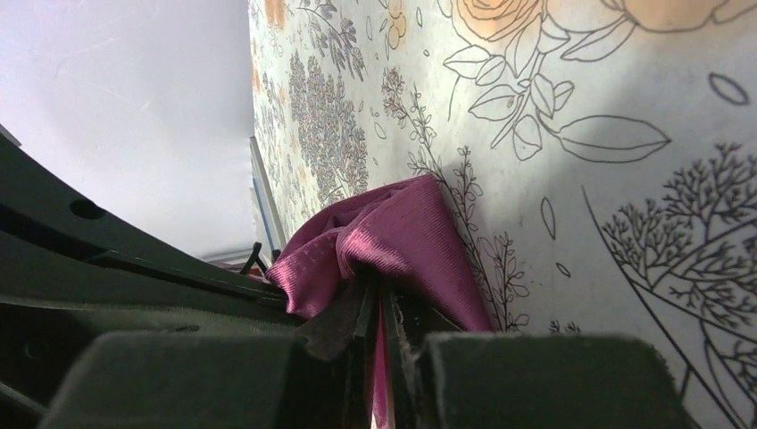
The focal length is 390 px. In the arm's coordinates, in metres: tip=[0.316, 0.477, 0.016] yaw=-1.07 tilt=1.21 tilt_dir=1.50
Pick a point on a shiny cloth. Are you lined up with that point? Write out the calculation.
Shiny cloth: pixel (387, 228)
Spot straight below the gripper: (380, 266)
Offset right in the image ~ 0.031 m
Offset up in the image ~ 0.028 m
Image right, in the arm's axes = (cos(yaw), sin(yaw)) = (cos(-1.07), sin(-1.07)) = (0.480, -0.877)
Image up, in the arm's axes = (-sin(yaw), cos(yaw)) = (0.877, 0.480)
Move = offset right * image right + offset up * image up = 0.031 * (0.480, -0.877) + 0.028 * (0.877, 0.480) = (0.039, -0.014) m
New position = tip + move = (0.316, 0.477) + (0.039, -0.014) = (0.355, 0.463) m
Distance to move = sqrt(0.039**2 + (-0.014)**2) = 0.041 m
Lined up (within 0.02 m)? 0.041 >= 0.02, so no
